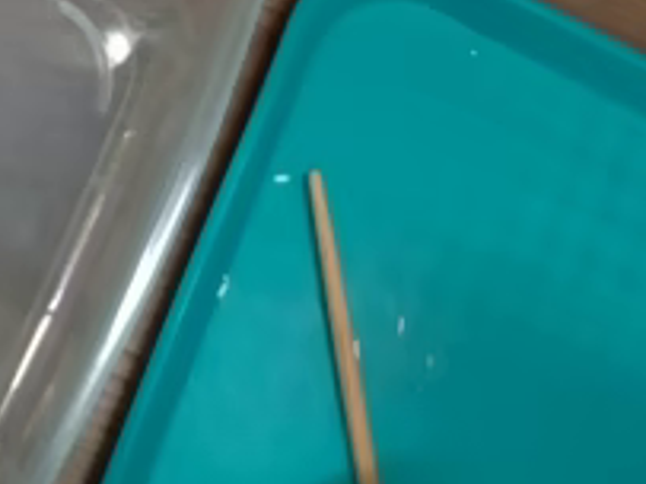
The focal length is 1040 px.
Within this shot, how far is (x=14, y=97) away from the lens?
1.119 feet

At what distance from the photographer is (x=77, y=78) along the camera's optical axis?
1.143 feet

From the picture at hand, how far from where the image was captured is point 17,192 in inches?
13.34

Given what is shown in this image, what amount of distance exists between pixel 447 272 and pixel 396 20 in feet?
0.306

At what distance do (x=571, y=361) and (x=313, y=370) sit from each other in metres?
0.103

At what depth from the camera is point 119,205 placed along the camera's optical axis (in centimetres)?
34.3

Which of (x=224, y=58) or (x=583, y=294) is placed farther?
(x=583, y=294)

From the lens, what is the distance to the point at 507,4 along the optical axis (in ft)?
1.293

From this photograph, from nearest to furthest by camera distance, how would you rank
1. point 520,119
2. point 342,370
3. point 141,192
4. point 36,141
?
point 141,192 → point 36,141 → point 342,370 → point 520,119

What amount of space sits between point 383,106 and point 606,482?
0.166 metres

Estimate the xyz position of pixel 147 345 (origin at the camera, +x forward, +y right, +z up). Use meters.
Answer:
(0.350, -0.060, -0.036)

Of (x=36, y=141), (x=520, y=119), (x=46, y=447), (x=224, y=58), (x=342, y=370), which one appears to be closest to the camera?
(x=46, y=447)

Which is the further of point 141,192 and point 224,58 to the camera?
point 141,192

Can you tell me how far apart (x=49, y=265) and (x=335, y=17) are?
13.6cm

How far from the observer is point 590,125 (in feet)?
1.361

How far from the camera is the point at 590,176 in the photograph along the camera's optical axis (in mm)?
413

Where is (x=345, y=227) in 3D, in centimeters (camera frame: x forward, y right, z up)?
(37.7, 0.7, 0.4)

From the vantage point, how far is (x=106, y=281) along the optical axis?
0.269 meters

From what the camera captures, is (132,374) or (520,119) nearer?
(132,374)

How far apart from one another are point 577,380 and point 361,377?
0.288 feet

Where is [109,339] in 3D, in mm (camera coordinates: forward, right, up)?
(247, -52, -24)

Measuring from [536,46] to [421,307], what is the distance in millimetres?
107

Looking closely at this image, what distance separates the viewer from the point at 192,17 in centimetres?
30.6
